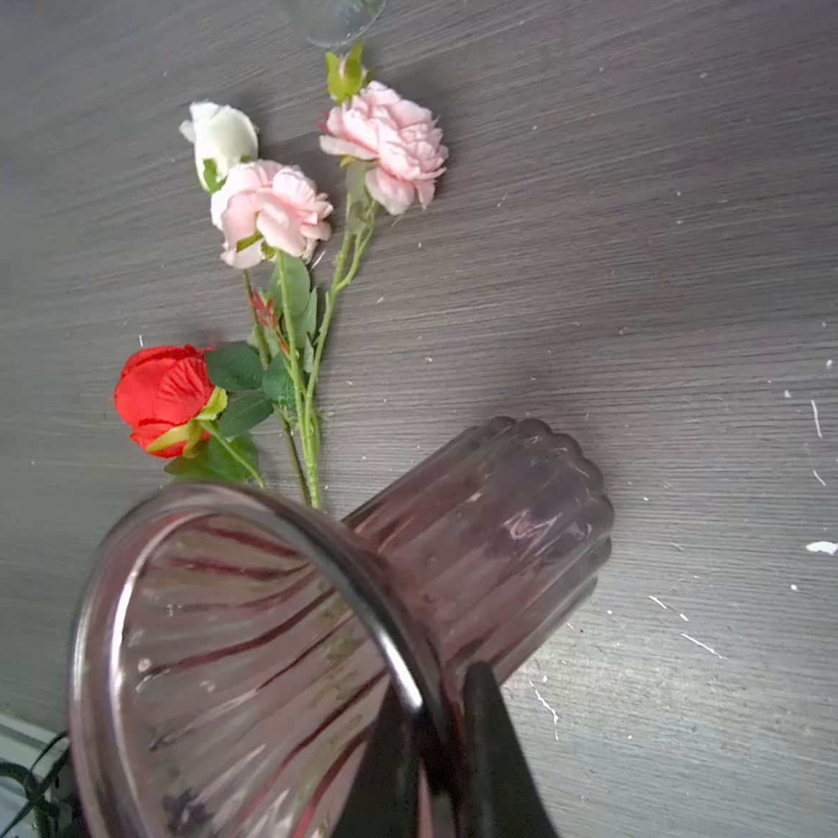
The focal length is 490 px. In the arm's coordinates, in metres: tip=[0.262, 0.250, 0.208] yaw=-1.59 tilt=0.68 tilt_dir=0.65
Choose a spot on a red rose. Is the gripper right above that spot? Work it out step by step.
Red rose: pixel (162, 390)
Where the gripper would land: (594, 520)
Gap right in the image ≈ -0.280 m
Gap up in the image ≈ 0.074 m
Image right, in the arm's axes = (cos(yaw), sin(yaw)) = (cos(-1.59), sin(-1.59)) = (-0.019, -1.000)
Image up, in the arm's axes = (-sin(yaw), cos(yaw)) = (1.000, -0.019)
Move = gap right × image right + gap up × image up = -0.280 × (-0.019, -1.000) + 0.074 × (1.000, -0.019) = (0.079, 0.279) m
Goal = tip + move = (0.262, 0.250) + (0.079, 0.279) = (0.341, 0.529) m
Length of the move = √(0.079² + 0.279²) = 0.290 m
Lined up (within 0.02 m)? 0.290 ≥ 0.02, so no
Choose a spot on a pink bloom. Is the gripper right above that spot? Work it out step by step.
Pink bloom: pixel (268, 202)
Where the gripper would land: (594, 520)
Gap right in the image ≈ -0.186 m
Gap up in the image ≈ 0.180 m
Image right, in the arm's axes = (cos(yaw), sin(yaw)) = (cos(-1.59), sin(-1.59)) = (-0.019, -1.000)
Image up, in the arm's axes = (-sin(yaw), cos(yaw)) = (1.000, -0.019)
Move = gap right × image right + gap up × image up = -0.186 × (-0.019, -1.000) + 0.180 × (1.000, -0.019) = (0.184, 0.183) m
Goal = tip + move = (0.262, 0.250) + (0.184, 0.183) = (0.446, 0.433) m
Length of the move = √(0.184² + 0.183²) = 0.260 m
Lined up (within 0.02 m)? 0.260 ≥ 0.02, so no
